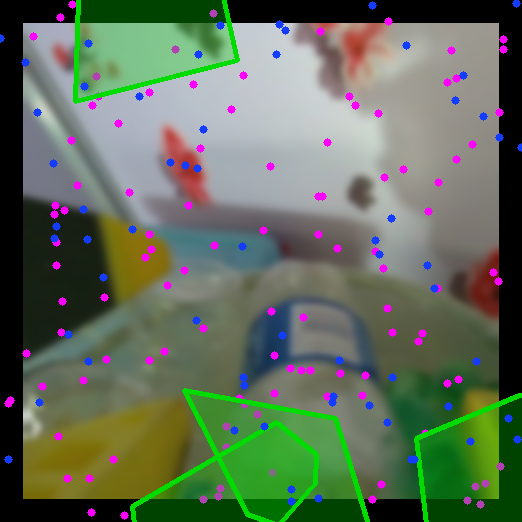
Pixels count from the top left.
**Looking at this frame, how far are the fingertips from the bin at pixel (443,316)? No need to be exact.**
11 cm

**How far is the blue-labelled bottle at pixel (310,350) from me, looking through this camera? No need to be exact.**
13 cm

